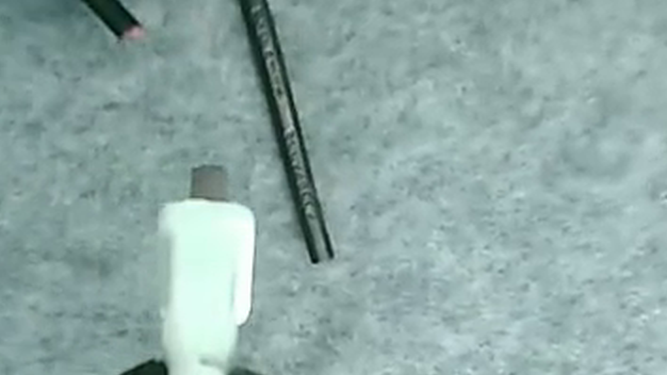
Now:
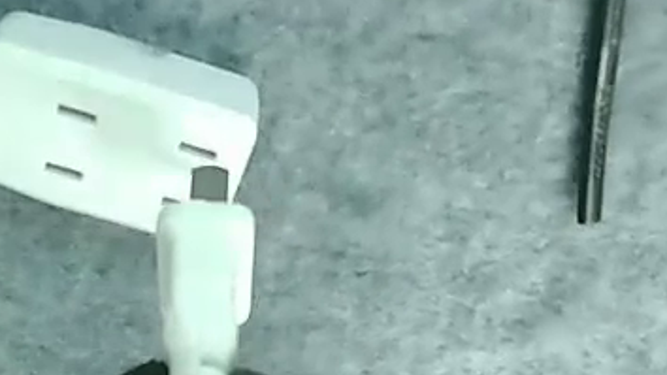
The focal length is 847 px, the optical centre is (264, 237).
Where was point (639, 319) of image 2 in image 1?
[423, 348]
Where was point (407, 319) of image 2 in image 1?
hidden
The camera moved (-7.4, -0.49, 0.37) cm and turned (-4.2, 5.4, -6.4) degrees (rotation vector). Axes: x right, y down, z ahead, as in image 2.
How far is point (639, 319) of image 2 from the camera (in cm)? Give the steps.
Same point in image 1: (423, 348)
Lens distortion: small
Corrected for the turn = (423, 348) rotated by (4.2, -5.4, 6.4) degrees = (331, 297)
Disparity in x = 331 - 639 = -308 px
Pixels from centre = 331 - 264 = 67 px
Depth = (focal length * move right - pixels from centre * move ahead) / disparity = (847 * (-7.4) - 67 * 0.37) / (-308) = (-6267.8 - 24.79) / (-308) = -6292.59 / (-308) = 20.4 cm
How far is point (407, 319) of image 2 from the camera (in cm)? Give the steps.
Same point in image 1: hidden, so can't triangulate
Estimated depth ~ 20.1 cm
